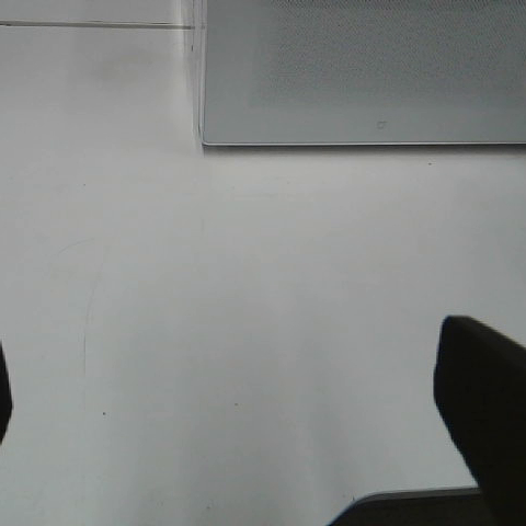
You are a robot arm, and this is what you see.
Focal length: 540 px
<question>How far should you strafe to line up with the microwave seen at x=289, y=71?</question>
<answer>66 mm right.</answer>
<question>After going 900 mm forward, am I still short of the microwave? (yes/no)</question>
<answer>No.</answer>
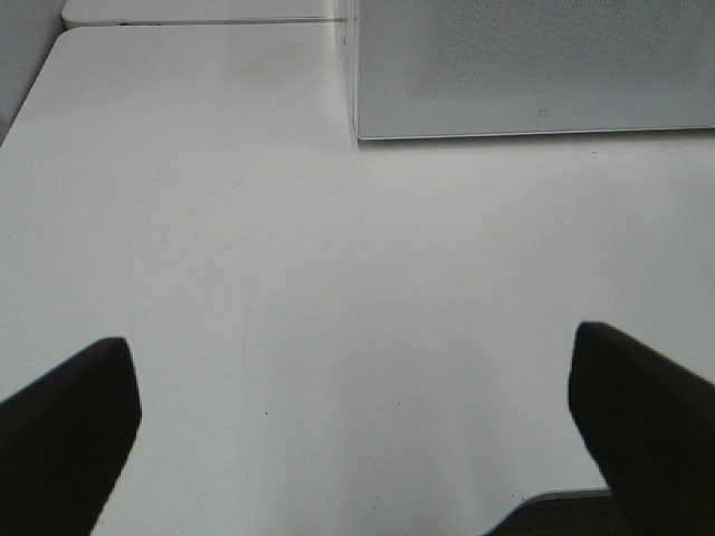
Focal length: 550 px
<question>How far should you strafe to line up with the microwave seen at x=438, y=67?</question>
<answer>79 mm right.</answer>
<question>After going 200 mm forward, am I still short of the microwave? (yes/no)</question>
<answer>Yes.</answer>
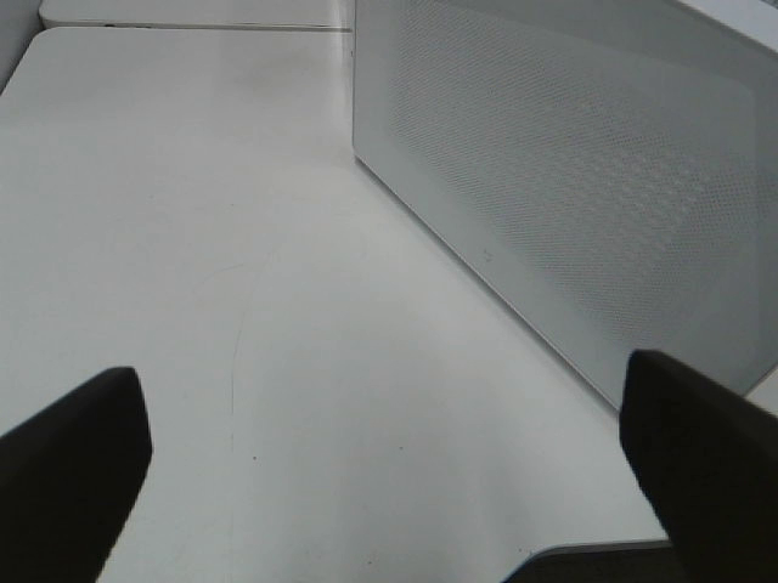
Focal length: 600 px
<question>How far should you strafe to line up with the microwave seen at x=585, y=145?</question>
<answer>111 mm right.</answer>
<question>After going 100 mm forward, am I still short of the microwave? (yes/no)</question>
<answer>Yes.</answer>
